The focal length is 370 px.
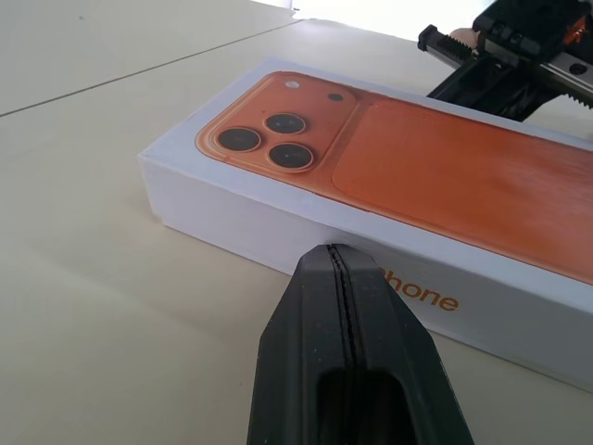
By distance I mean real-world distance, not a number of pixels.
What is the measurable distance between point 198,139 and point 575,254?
0.378ft

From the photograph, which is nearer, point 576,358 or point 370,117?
point 576,358

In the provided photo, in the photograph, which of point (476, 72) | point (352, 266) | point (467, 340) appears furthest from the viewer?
point (476, 72)

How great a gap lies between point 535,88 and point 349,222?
0.462ft

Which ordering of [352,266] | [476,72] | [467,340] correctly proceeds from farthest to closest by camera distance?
[476,72] > [467,340] > [352,266]

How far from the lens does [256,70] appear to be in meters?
0.162

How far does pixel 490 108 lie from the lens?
0.574 feet

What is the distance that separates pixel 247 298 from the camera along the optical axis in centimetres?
11.8

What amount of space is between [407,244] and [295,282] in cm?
3.4

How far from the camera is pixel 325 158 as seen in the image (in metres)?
0.118

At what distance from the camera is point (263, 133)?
12.6 cm

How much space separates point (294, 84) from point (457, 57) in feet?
0.318

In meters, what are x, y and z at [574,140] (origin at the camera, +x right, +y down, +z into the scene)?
(0.110, -0.033, 0.143)

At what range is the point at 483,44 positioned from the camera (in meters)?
0.171

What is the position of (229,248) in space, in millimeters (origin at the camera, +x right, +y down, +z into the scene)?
(-23, 9, 125)

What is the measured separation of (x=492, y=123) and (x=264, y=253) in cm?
10.7

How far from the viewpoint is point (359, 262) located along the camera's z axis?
0.267 feet

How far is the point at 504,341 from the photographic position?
0.102 m

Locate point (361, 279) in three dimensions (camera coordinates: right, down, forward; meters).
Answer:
(0.013, 0.011, 0.073)

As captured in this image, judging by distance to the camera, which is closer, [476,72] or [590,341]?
[590,341]

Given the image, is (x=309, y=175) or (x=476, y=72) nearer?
(x=309, y=175)

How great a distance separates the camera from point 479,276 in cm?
8.9
